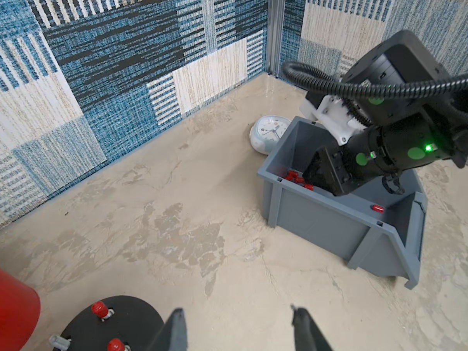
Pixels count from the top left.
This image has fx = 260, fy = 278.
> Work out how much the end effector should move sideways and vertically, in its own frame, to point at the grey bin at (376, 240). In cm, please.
Right: 17.7cm / down: 13.8cm.
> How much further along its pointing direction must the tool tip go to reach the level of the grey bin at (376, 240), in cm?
20.5cm.
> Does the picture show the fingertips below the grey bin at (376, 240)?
Yes.
